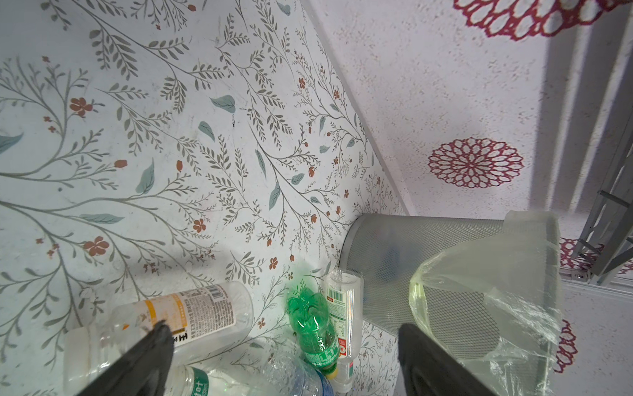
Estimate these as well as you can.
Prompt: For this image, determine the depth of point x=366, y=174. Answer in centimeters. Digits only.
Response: 54.7

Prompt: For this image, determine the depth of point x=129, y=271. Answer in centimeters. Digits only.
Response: 20.0

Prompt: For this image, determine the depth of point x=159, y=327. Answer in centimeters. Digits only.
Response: 8.0

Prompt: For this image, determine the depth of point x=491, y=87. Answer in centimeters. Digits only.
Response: 42.9

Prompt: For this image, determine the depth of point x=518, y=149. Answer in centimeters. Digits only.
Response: 50.9

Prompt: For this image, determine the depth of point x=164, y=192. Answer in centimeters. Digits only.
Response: 22.1

